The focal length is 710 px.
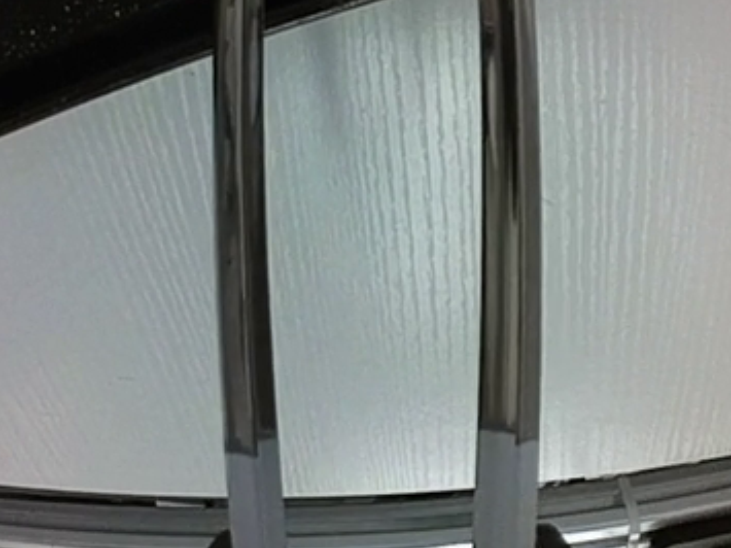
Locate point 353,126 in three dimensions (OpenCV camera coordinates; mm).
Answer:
(-4, -44, 210)

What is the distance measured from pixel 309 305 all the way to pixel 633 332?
0.120m

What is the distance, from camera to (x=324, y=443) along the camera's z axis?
0.290 meters

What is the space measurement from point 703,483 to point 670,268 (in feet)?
0.429

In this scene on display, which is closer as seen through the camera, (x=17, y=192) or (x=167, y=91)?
(x=167, y=91)

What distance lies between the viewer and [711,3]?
0.182m

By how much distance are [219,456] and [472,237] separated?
0.516 ft

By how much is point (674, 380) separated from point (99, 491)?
0.873ft

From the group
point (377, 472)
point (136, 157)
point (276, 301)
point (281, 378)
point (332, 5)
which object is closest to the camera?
point (332, 5)

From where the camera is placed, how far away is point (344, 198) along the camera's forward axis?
22.5cm

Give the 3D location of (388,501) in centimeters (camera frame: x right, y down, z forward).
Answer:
(1.0, 10.5, 31.5)

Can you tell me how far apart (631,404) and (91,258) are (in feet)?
0.711

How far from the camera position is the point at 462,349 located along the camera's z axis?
0.258 metres

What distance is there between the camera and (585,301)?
244mm

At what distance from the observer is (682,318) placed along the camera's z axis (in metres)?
0.247

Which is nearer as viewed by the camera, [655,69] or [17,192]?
[655,69]

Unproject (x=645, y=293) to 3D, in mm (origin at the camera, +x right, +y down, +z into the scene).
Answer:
(100, 8, 242)

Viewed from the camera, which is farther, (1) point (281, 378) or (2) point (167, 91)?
(1) point (281, 378)

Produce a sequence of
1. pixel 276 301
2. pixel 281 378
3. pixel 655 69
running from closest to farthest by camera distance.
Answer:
pixel 655 69, pixel 276 301, pixel 281 378

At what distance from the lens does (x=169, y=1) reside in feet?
0.618

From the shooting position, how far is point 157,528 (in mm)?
329

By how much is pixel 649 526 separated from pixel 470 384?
12.9 centimetres

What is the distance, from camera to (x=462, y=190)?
221 millimetres
